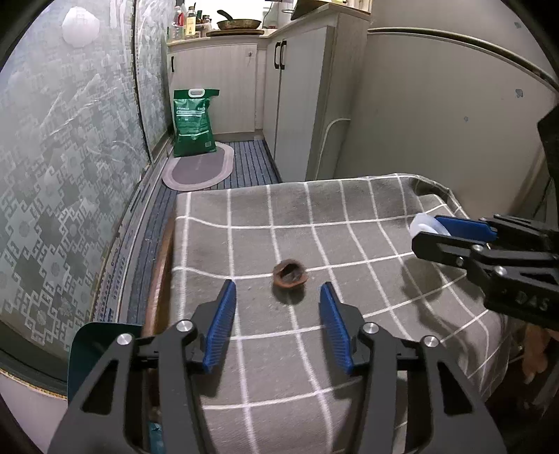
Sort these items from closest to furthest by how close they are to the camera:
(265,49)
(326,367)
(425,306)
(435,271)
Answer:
1. (326,367)
2. (425,306)
3. (435,271)
4. (265,49)

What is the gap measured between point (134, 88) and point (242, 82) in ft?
2.210

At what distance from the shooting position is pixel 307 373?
8.7cm

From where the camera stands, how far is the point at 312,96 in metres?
0.466

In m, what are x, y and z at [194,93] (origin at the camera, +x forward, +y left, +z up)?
(0.994, 0.487, 0.805)

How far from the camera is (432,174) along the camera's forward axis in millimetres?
237

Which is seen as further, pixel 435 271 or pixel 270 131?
pixel 270 131

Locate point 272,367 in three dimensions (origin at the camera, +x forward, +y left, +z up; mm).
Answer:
(91, 2, -67)

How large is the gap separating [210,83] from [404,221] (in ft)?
4.239

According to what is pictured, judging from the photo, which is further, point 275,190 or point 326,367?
point 275,190

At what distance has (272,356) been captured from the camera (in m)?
0.096

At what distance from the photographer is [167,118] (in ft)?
3.734

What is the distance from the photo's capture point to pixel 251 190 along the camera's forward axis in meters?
0.172

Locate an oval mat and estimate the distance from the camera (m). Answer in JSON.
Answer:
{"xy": [199, 169], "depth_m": 1.049}

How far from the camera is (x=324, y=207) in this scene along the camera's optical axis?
17.5 centimetres

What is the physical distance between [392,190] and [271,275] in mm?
139

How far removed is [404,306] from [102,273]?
2.126ft

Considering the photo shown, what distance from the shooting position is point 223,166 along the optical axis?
1.087 meters
